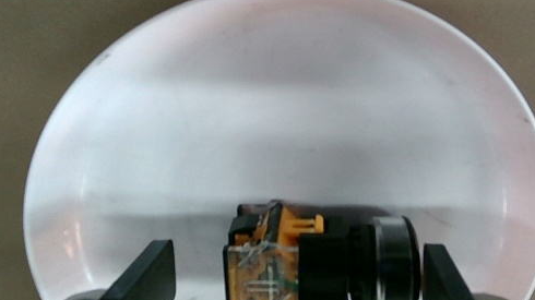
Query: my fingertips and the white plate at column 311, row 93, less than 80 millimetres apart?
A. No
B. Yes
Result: B
